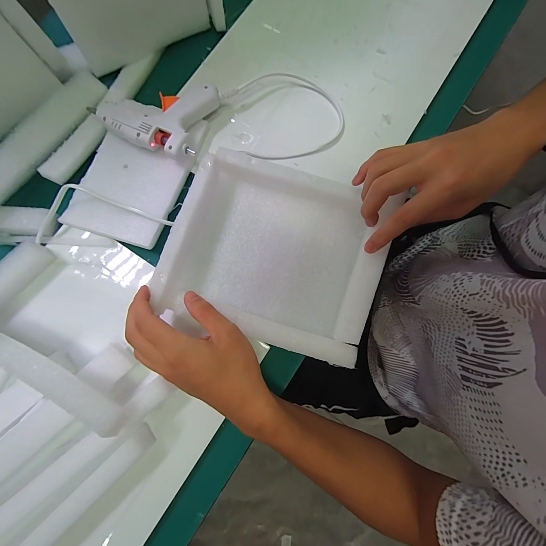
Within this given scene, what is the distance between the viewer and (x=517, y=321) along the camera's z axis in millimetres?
207

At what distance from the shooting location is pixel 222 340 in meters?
0.22

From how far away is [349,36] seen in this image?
0.37 m

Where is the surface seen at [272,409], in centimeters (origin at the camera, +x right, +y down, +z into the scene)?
(0.0, 11.5, 21.8)

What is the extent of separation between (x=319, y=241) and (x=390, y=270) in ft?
0.53

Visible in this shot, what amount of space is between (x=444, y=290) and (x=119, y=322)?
36.0 cm

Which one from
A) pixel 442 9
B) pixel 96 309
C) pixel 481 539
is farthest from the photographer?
pixel 442 9

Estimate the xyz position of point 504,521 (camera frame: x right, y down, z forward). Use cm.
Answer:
(17.5, 18.8, 19.5)

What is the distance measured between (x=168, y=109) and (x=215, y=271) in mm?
211

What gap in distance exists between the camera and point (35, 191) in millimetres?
320

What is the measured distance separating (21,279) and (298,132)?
0.39 metres

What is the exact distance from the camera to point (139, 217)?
304 millimetres

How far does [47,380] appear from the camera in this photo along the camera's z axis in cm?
22.9

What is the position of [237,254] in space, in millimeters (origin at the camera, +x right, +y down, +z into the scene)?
(-40, -21, 296)

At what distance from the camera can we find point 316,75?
358 mm

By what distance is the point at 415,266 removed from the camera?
1.081ft

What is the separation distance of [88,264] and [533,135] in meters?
0.46

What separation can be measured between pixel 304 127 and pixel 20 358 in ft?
1.32

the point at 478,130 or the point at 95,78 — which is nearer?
the point at 478,130

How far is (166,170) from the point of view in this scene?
1.051 feet

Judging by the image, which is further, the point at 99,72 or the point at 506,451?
the point at 99,72

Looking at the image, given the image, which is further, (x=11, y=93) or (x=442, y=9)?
(x=442, y=9)

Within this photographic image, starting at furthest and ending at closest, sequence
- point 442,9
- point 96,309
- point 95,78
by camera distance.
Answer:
point 442,9
point 95,78
point 96,309
